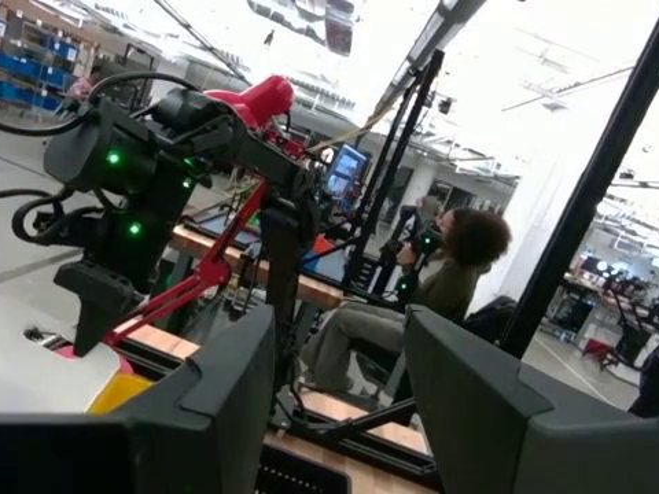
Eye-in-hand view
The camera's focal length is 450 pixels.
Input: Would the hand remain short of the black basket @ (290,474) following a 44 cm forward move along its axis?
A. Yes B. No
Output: B
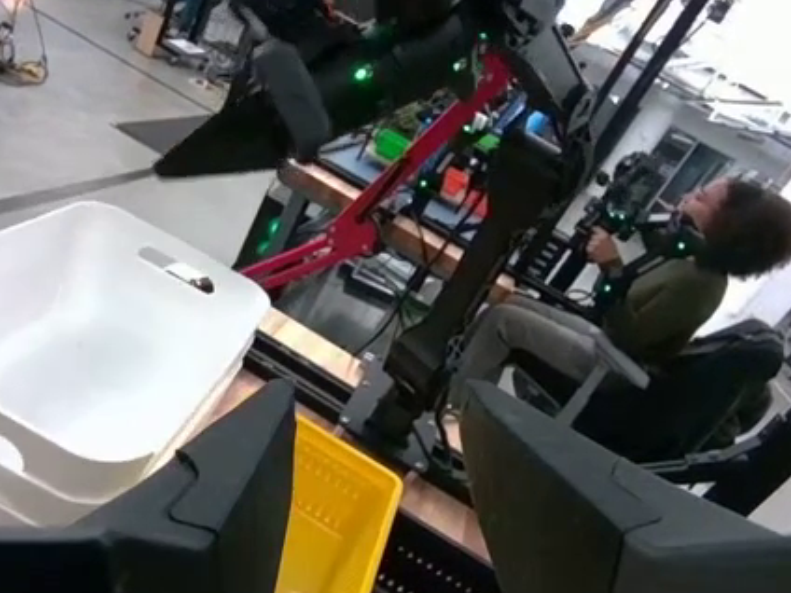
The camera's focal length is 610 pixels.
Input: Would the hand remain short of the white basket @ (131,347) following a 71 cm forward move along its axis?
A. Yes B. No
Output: B
